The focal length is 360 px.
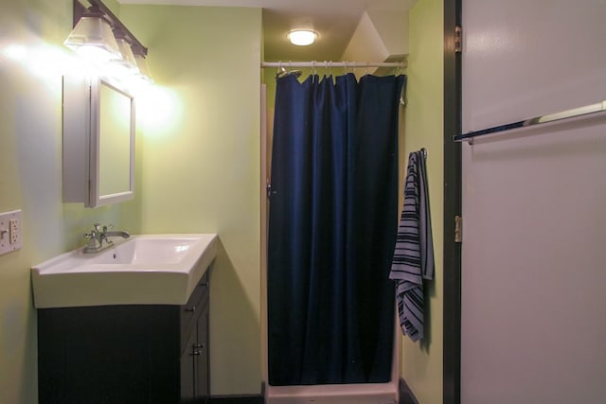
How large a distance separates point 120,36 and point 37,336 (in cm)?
126

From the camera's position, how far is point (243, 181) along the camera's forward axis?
6.83 feet

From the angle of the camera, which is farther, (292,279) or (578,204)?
(292,279)

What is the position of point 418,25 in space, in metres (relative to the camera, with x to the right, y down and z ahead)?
(0.62, -0.95, 1.96)

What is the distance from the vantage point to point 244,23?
2.06 meters

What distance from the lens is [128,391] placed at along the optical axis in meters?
1.27

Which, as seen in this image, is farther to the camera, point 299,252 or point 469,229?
point 299,252

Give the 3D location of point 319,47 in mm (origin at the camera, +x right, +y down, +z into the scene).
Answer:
(123, -1144, 2701)

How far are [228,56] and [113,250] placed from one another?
121cm

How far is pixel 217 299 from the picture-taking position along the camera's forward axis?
207cm

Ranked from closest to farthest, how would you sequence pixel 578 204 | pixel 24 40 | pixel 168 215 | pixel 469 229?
pixel 578 204 → pixel 24 40 → pixel 469 229 → pixel 168 215

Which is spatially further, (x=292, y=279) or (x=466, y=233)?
(x=292, y=279)

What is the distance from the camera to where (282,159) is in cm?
220

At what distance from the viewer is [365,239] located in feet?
7.29

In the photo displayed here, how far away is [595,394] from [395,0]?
192 cm

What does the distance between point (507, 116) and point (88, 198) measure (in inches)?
62.2

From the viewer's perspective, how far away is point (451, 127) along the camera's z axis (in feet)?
5.15

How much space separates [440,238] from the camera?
1706 mm

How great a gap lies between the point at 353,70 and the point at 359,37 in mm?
215

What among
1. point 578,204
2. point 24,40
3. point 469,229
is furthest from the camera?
point 469,229

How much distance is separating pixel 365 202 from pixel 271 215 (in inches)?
22.8

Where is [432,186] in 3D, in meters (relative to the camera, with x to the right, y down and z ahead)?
(0.64, -0.08, 1.81)

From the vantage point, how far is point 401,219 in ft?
6.35
